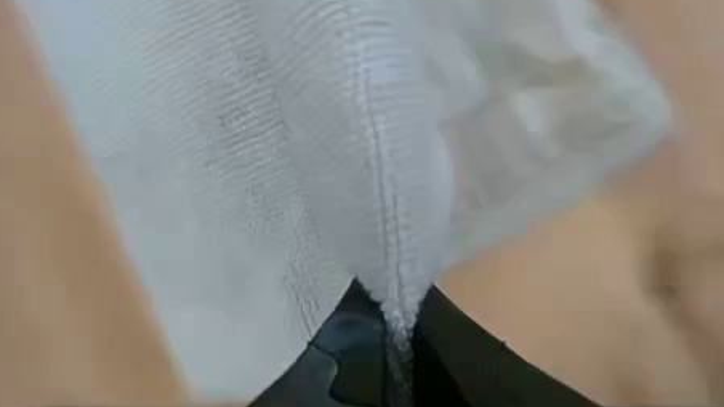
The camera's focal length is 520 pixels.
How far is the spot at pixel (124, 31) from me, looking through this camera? ~181 mm
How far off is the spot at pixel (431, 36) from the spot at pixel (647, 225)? ~108 mm
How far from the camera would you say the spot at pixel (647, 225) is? ~196 mm
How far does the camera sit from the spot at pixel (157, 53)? ~181 mm
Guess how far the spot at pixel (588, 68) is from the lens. ~191 mm
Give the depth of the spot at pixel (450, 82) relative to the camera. ~189 mm
